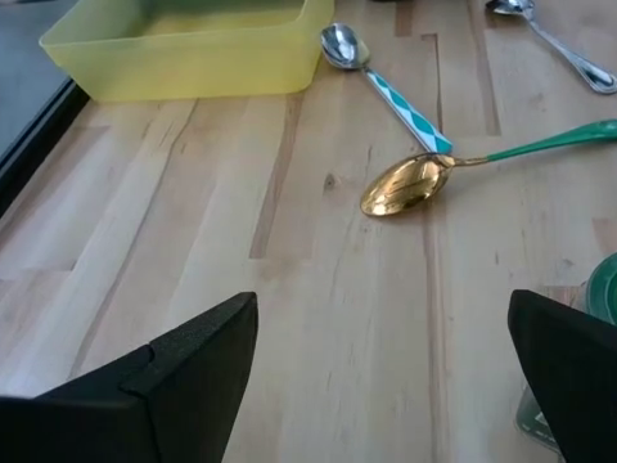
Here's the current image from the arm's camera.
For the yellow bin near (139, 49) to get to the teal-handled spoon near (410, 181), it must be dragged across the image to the right.
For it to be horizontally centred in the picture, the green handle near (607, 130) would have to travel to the left.
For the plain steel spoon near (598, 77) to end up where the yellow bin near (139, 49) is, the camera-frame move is 38.1 centimetres left, 3.7 centimetres up and 3.4 centimetres forward.
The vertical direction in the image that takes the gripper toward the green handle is up.
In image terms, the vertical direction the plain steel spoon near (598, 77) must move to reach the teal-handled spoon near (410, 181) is down.
